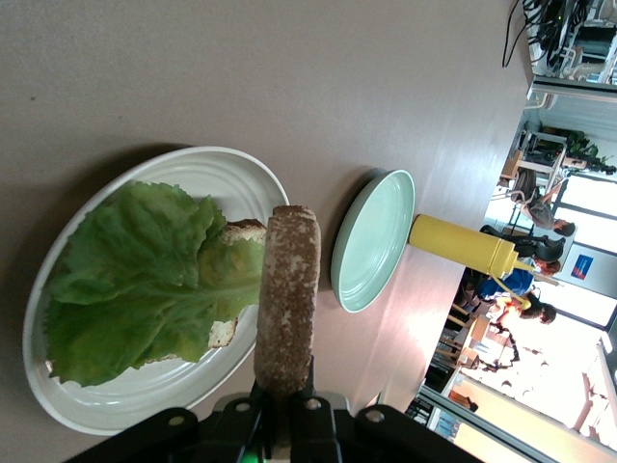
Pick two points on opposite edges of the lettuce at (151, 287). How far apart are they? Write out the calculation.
True size: about 10.8 cm
Edges: (142, 367), (163, 183)
Size in the image = sqrt((163 - 142)^2 + (367 - 183)^2) = 185 px
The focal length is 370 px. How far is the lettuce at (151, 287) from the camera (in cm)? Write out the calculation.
Depth = focal length * true size / size in the image = 370 * 10.8 / 185 = 21.6 cm
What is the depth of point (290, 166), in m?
0.330
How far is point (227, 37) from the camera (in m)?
0.233
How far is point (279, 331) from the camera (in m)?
0.124
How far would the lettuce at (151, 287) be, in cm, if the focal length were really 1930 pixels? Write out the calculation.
Depth = focal length * true size / size in the image = 1930 * 10.8 / 185 = 112.7 cm
